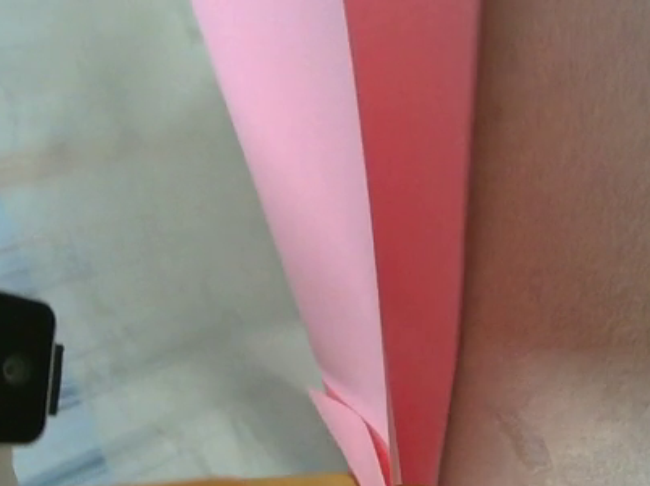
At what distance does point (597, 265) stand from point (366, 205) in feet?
0.166

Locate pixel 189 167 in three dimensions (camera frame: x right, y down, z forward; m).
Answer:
(-0.043, -0.024, 0.215)

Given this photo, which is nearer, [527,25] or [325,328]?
[527,25]

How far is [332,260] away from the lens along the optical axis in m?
0.149

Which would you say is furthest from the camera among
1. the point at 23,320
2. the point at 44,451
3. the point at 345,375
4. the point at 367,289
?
the point at 44,451

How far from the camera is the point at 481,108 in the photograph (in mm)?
106

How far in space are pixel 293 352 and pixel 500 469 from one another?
0.082m

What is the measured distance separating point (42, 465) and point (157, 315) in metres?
0.396

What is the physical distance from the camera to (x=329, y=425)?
0.597 feet

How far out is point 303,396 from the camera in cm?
19.7

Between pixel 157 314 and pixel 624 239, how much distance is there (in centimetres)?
24.6

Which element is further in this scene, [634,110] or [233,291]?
[233,291]

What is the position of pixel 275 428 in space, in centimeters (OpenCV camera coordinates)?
(-1.7, 6.6, 22.4)

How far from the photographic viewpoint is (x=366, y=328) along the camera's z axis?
0.142 m

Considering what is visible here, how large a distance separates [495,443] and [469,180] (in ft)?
0.181

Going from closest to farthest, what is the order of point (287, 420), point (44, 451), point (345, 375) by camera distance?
point (345, 375)
point (287, 420)
point (44, 451)

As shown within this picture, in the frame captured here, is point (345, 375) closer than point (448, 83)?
No

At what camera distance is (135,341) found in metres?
0.354

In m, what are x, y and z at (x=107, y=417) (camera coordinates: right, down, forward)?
(-0.170, 0.138, 0.512)

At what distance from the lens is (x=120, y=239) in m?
0.314

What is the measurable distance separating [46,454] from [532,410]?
1.967 ft

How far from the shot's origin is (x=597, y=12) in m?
0.084

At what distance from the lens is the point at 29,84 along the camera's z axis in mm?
364
